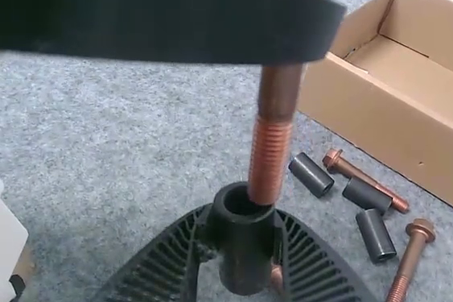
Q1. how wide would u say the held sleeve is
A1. about 22 millimeters

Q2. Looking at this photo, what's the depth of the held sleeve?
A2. about 112 millimeters

